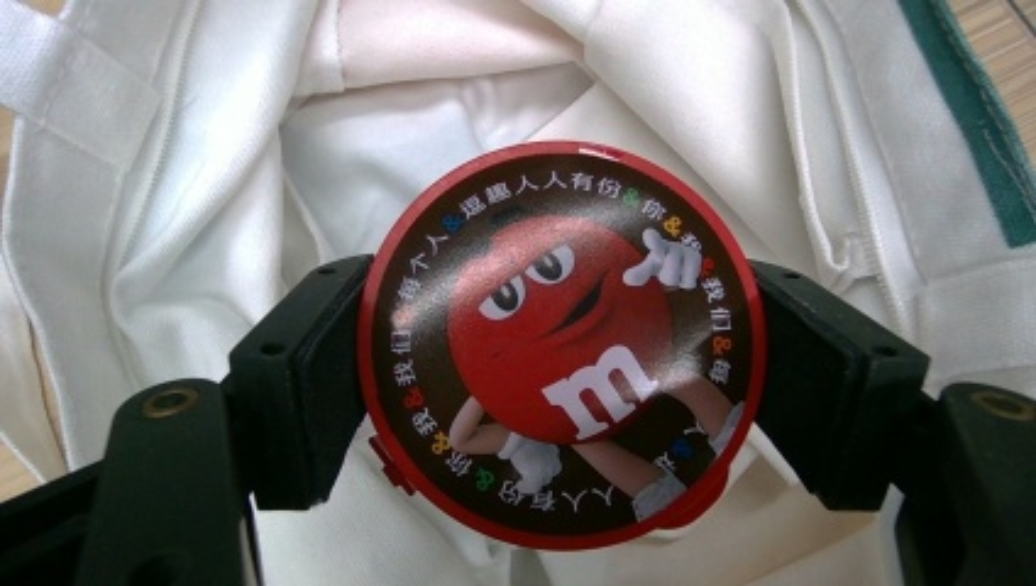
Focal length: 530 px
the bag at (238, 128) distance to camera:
6.3 inches
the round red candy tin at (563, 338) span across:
2.5 inches
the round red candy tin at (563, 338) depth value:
3.2 inches
